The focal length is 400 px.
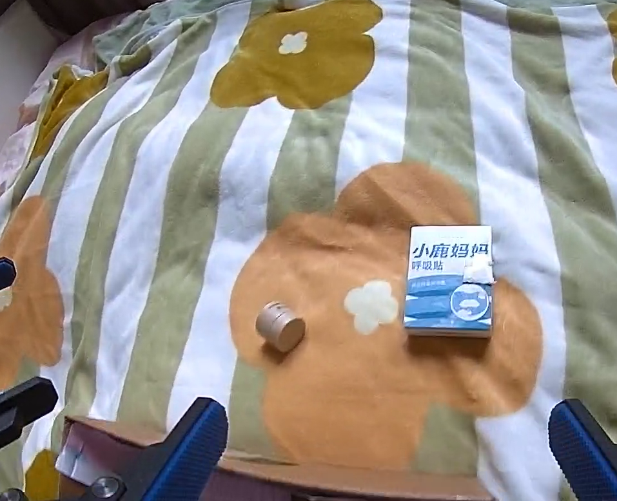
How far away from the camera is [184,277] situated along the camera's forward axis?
0.412 metres

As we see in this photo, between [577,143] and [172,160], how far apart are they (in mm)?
452

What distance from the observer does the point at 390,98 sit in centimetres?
41.8

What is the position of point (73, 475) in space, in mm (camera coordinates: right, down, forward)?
(-200, 167, 242)

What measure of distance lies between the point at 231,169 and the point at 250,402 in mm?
250

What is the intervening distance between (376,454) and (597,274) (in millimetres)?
225

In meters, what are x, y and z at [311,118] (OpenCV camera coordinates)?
(-0.001, -0.150, 0.439)

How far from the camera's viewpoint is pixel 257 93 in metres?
0.496

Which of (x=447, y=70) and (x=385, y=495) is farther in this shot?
(x=447, y=70)

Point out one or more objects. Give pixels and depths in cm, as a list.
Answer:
- blue-and-white box (450,281): 27.6 cm
- cardboard box (359,489): 17.4 cm
- cylinder (280,328): 30.8 cm

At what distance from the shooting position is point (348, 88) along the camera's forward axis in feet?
1.461

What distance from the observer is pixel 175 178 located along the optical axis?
45.1 cm

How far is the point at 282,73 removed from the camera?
0.499 m

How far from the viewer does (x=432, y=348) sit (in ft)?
0.923

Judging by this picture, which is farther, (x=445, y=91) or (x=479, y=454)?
(x=445, y=91)

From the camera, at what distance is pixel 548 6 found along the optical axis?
435mm

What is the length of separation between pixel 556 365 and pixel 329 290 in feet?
0.641

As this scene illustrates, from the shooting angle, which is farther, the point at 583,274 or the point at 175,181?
the point at 175,181
